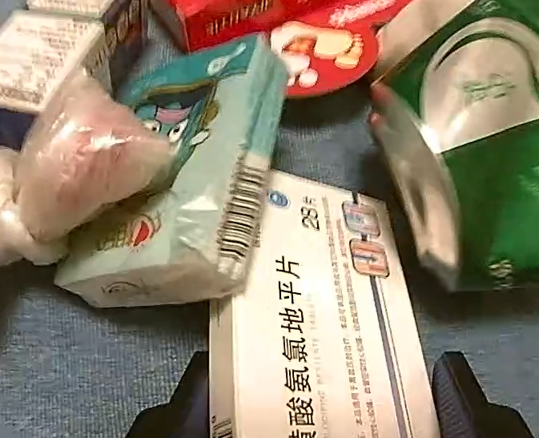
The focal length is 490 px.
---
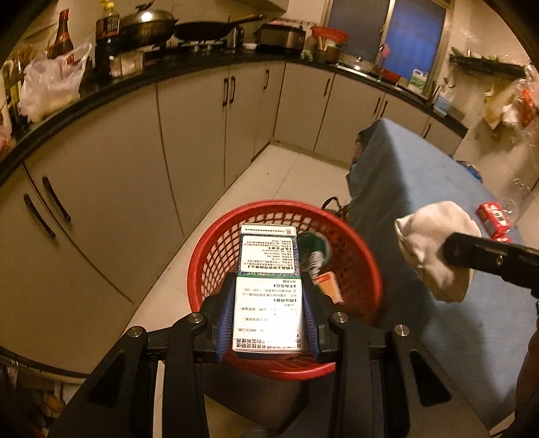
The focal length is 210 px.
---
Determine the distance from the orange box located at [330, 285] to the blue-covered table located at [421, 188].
~20.1 cm
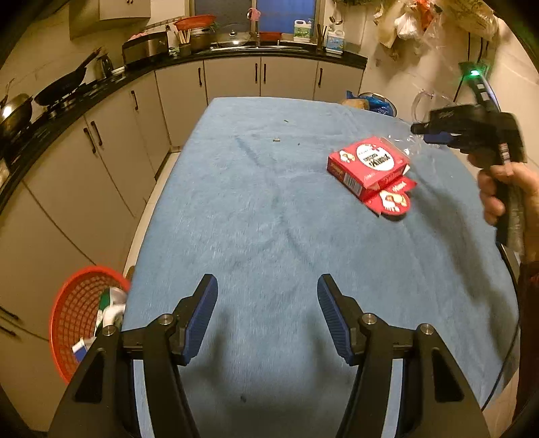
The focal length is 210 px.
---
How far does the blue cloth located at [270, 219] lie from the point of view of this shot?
The blue cloth located at [270, 219] sits about 21.7 cm away.
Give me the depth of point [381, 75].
Point [381, 75] sits about 84.3 cm away.
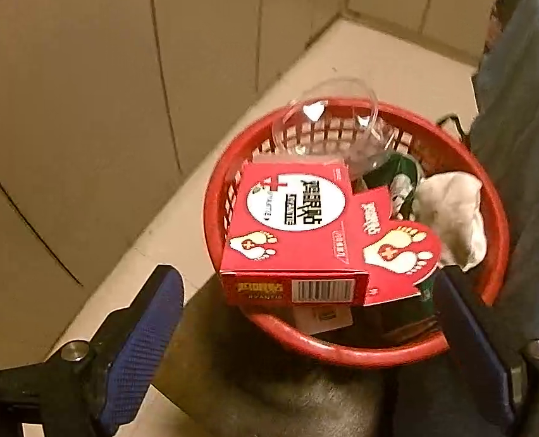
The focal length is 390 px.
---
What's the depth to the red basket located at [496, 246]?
Estimated at 22.2 cm.
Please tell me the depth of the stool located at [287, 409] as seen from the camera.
That's 33.7 cm.
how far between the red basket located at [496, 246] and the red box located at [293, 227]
It's about 13.6 cm.
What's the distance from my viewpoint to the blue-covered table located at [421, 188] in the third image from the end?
Somewhere near 24.4 cm.
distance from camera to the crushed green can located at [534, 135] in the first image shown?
I'd estimate 11.2 cm.
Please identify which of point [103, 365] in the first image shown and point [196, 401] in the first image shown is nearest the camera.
Closer: point [196, 401] in the first image shown
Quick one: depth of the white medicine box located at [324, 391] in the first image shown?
10.3 cm.
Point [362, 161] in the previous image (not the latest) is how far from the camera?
I'd estimate 24.6 cm.
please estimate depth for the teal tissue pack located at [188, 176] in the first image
It's roughly 11.2 cm from the lens.
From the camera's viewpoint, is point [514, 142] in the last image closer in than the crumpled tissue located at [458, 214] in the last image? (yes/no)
No.
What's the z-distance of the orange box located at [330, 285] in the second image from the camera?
It's roughly 25.4 cm from the lens.
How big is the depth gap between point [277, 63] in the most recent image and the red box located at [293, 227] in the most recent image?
It's 102.0 cm deeper.
